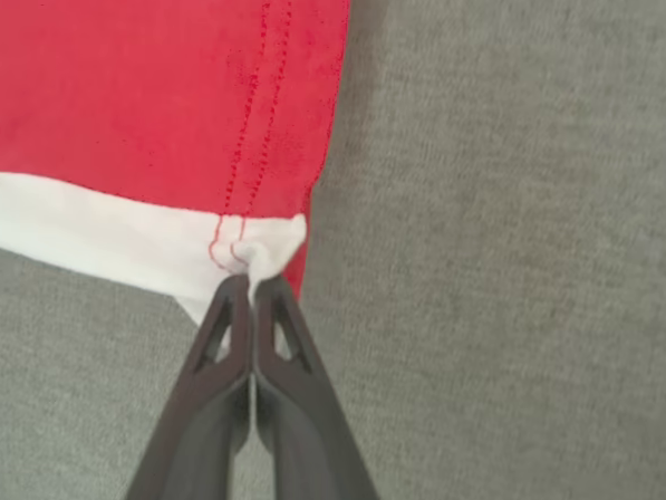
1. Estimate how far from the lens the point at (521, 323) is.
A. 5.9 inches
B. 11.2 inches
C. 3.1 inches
A
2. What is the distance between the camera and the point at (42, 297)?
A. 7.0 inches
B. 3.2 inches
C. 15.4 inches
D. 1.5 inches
A
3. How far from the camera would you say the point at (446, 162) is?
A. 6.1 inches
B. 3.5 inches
A
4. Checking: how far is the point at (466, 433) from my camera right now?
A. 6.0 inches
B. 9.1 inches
A
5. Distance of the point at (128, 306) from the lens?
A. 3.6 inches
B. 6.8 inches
B
